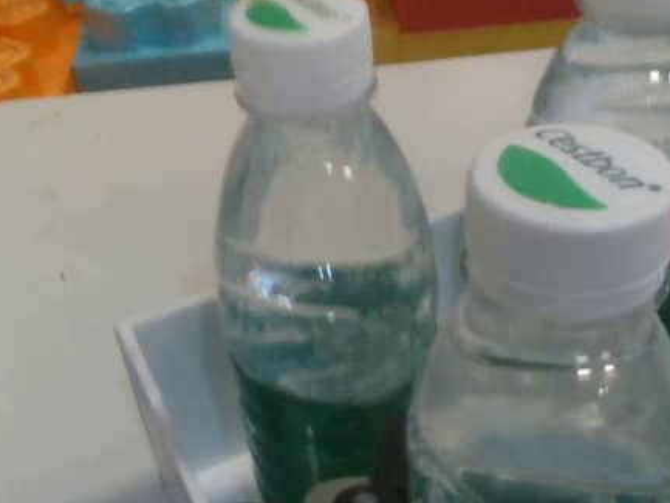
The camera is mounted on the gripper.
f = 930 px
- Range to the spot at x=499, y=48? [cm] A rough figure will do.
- 87 cm
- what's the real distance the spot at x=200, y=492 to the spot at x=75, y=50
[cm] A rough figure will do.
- 71 cm
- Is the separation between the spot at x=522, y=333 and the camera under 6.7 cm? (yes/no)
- no
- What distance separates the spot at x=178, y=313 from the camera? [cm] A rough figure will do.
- 30 cm
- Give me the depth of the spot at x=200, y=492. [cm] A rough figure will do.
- 24 cm
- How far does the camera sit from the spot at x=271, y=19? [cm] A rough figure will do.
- 21 cm
